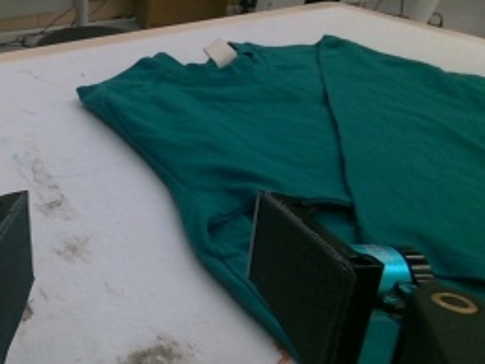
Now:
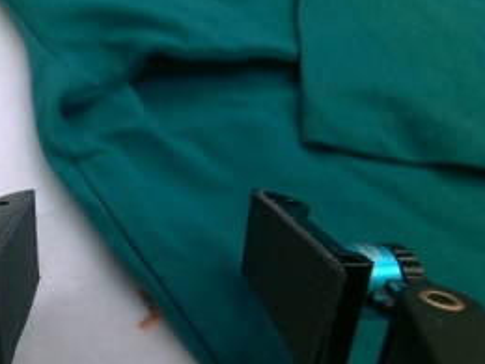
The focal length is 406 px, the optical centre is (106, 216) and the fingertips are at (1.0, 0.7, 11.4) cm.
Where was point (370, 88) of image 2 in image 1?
[403, 227]
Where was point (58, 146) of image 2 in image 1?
[211, 250]
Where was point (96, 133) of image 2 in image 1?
[231, 243]
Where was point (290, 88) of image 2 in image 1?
[349, 224]
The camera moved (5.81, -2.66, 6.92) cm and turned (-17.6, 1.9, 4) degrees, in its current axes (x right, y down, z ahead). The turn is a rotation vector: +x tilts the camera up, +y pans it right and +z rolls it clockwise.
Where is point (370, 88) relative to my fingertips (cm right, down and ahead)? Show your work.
Same point in image 1: (403, 227)
Lens distortion: small, but the shift is too small to rely on once the turn is undone
Estimated depth ≈ 14.0 cm
Right of the camera = (x - centre x) · depth / focal length = (370 - 106) · 14.0 / 406 = 9.1 cm
Down from the camera = (y - centre y) · depth / focal length = (88 - 216) · 14.0 / 406 = -4.4 cm
From the fingertips = (right, down, depth) - fingertips = (9.1, -4.4, 14.0) - (1.0, 0.7, 11.4) = (8.1, -5.1, 2.6) cm
Would the fingertips close on that exact spot? no
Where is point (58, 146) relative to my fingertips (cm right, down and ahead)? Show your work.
Same point in image 1: (211, 250)
Lens distortion: small
With the camera's turn undone = (211, 250) rotated by (17.6, -1.9, -4) degrees = (197, 117)
Shift in x = 197 - 58 = 139 px
Pixels from centre = 197 - 106 = 91 px
Depth = (focal length · move right - pixels from centre · move ahead) / shift = (406 · 5.81 - 91 · 6.92) / 139 = (2358.86 - 629.72) / 139 = 1729.14 / 139 = 12.4 cm
Right of the camera = (x - centre x) · depth / focal length = (58 - 106) · 12.4 / 406 = -1.5 cm
Down from the camera = (y - centre y) · depth / focal length = (146 - 216) · 12.4 / 406 = -2.1 cm
From the fingertips = (right, down, depth) - fingertips = (-1.5, -2.1, 12.4) - (1.0, 0.7, 11.4) = (-2.5, -2.8, 1.0) cm
Would the fingertips close on that exact spot? no
